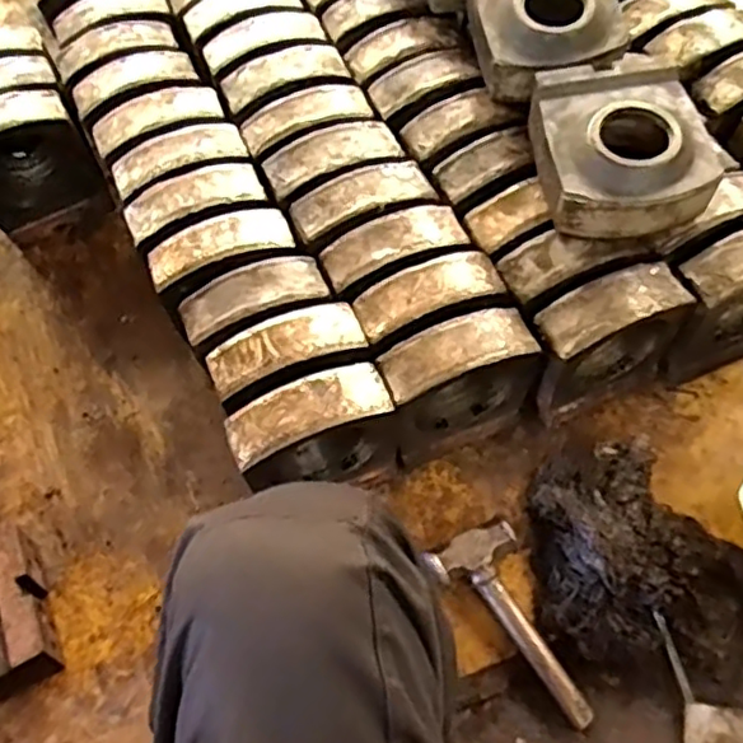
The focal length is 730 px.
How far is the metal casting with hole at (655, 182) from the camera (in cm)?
79.0
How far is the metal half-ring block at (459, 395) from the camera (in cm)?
79.3
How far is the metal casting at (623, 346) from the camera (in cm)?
81.7
